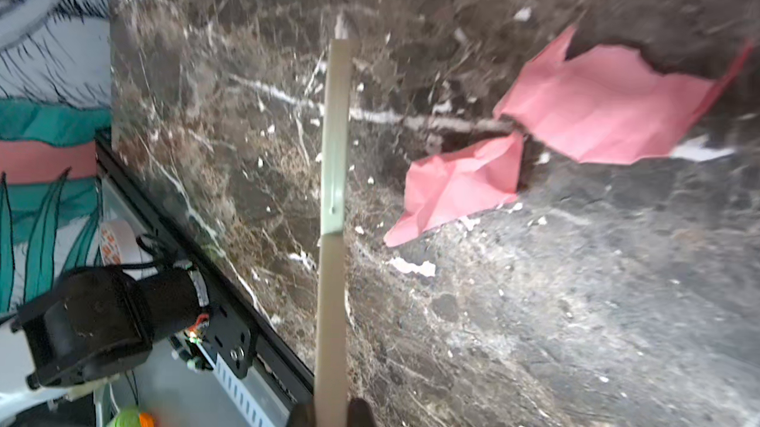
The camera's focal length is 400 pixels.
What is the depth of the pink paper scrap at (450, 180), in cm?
19.4
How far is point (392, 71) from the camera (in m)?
0.224
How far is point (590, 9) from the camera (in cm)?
15.7
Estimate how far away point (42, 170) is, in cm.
57.1
